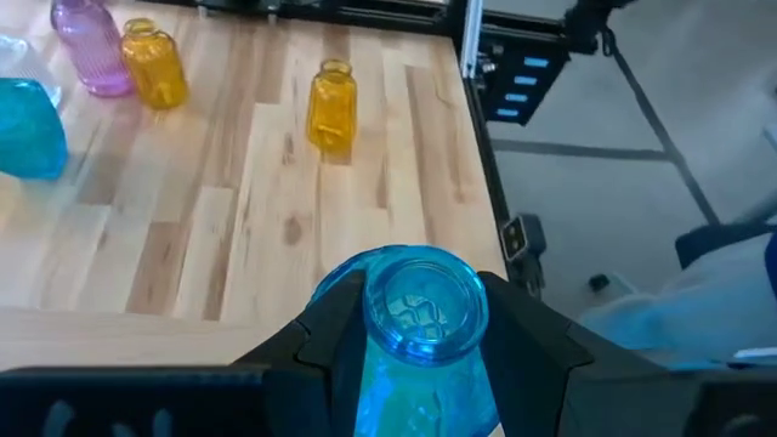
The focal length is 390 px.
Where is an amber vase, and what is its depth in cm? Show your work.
Position in the image: (149, 50)
Edges: (129, 70), (177, 54)
Span in the image = √((177 − 129)² + (70 − 54)²) = 51 px
Real span ≈ 5.8 cm
Depth = focal length × real span / span in the image = 390 × 5.8 / 51 = 44.4 cm
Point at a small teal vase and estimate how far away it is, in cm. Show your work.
Position in the image: (33, 149)
Edges: (33, 80), (33, 177)
Span in the image = 177 − 80 = 97 px
Real span ≈ 9.9 cm
Depth = focal length × real span / span in the image = 390 × 9.9 / 97 = 39.8 cm
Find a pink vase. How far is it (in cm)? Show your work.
Position in the image: (81, 20)
Edges: (71, 56), (118, 32)
Span in the image = √((118 − 71)² + (56 − 32)²) = 53 px
Real span ≈ 6.2 cm
Depth = focal length × real span / span in the image = 390 × 6.2 / 53 = 45.6 cm
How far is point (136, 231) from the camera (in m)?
0.417
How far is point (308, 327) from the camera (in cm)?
7.1
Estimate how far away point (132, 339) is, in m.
0.231
